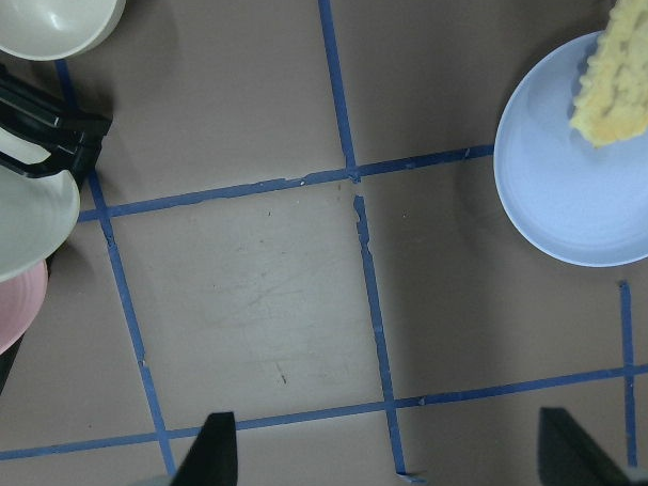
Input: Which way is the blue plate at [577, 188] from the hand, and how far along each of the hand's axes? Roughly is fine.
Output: The blue plate at [577, 188] is 20 centimeters right, 8 centimeters up and 30 centimeters forward.
